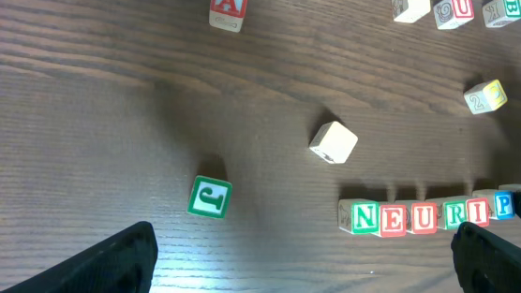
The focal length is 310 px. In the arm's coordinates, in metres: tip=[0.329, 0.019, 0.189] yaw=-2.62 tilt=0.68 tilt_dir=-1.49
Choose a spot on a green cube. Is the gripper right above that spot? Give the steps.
Green cube: at (211, 192)
Where the gripper would land: (230, 198)
Error right in the picture ~ -0.019 m
Error up in the picture ~ 0.006 m
Picture right, in the arm's axes = (cos(yaw), sin(yaw)) = (cos(-2.62), sin(-2.62)) = (-0.867, -0.498)
Picture up, in the arm's axes = (-sin(yaw), cos(yaw)) = (0.498, -0.867)
Move = error right * picture right + error up * picture up = -0.019 * (-0.867, -0.498) + 0.006 * (0.498, -0.867) = (0.019, 0.004) m
Goal = tip + move = (0.329, 0.019) + (0.019, 0.004) = (0.348, 0.023) m
Distance to move = sqrt(0.019**2 + 0.004**2) = 0.019 m
Lined up (within 0.02 m)? 0.019 < 0.02, so yes
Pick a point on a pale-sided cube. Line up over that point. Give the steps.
Pale-sided cube: at (410, 1)
Where the gripper would land: (230, 198)
Error right in the picture ~ 0.180 m
Error up in the picture ~ 0.213 m
Picture right, in the arm's axes = (cos(yaw), sin(yaw)) = (cos(-2.62), sin(-2.62)) = (-0.867, -0.498)
Picture up, in the arm's axes = (-sin(yaw), cos(yaw)) = (0.498, -0.867)
Move = error right * picture right + error up * picture up = 0.180 * (-0.867, -0.498) + 0.213 * (0.498, -0.867) = (-0.050, -0.274) m
Goal = tip + move = (0.329, 0.019) + (-0.050, -0.274) = (0.279, -0.255) m
Distance to move = sqrt((-0.050)**2 + (-0.274)**2) = 0.279 m
Lined up before the move (within 0.02 m)? 0.279 >= 0.02, so no
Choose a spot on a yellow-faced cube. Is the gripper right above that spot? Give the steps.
Yellow-faced cube: at (485, 97)
Where the gripper would land: (230, 198)
Error right in the picture ~ 0.285 m
Error up in the picture ~ 0.115 m
Picture right, in the arm's axes = (cos(yaw), sin(yaw)) = (cos(-2.62), sin(-2.62)) = (-0.867, -0.498)
Picture up, in the arm's axes = (-sin(yaw), cos(yaw)) = (0.498, -0.867)
Move = error right * picture right + error up * picture up = 0.285 * (-0.867, -0.498) + 0.115 * (0.498, -0.867) = (-0.190, -0.242) m
Goal = tip + move = (0.329, 0.019) + (-0.190, -0.242) = (0.139, -0.223) m
Distance to move = sqrt((-0.190)**2 + (-0.242)**2) = 0.308 m
Lined up (within 0.02 m)? 0.308 >= 0.02, so no
